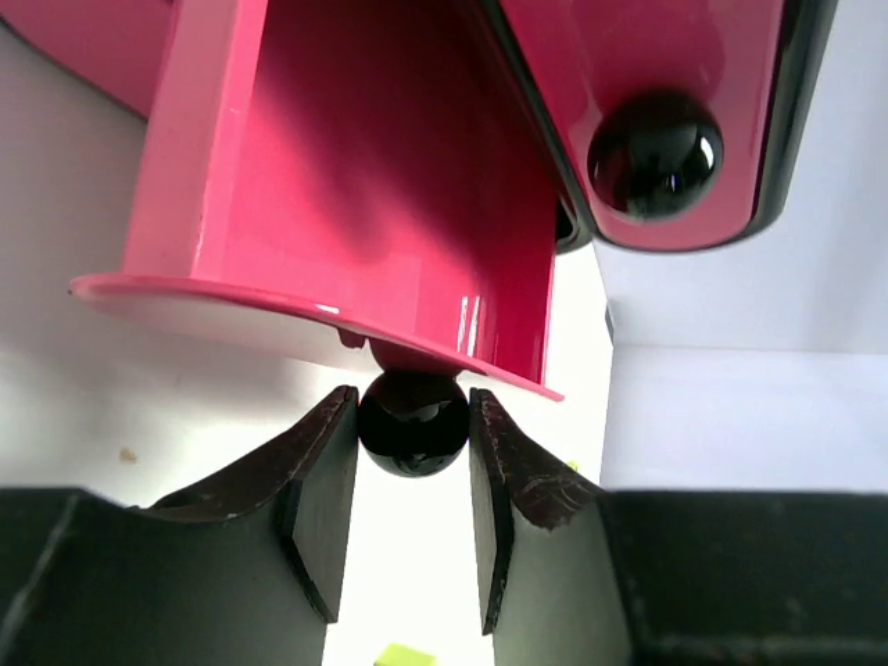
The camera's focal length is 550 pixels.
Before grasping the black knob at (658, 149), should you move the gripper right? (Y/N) Y
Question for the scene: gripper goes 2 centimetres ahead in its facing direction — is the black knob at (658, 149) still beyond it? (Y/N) Y
